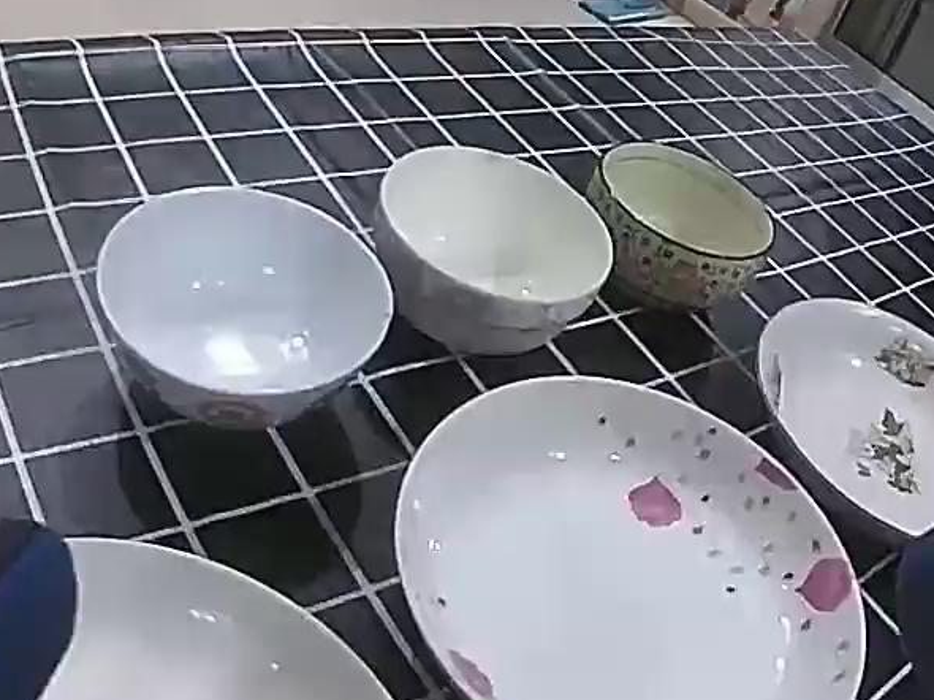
**Question:** If claim one is that the pink-flowered plate seen at <626, 589> is narrower than the green patterned bowl seen at <681, 225> and claim two is that the pink-flowered plate seen at <626, 589> is wider than the green patterned bowl seen at <681, 225>, which is mistaken, claim one or claim two?
**Answer:** claim one

**Question:** Of the left or right border of the picture, which does the green patterned bowl seen at <681, 225> sit nearer to?
**Answer:** right

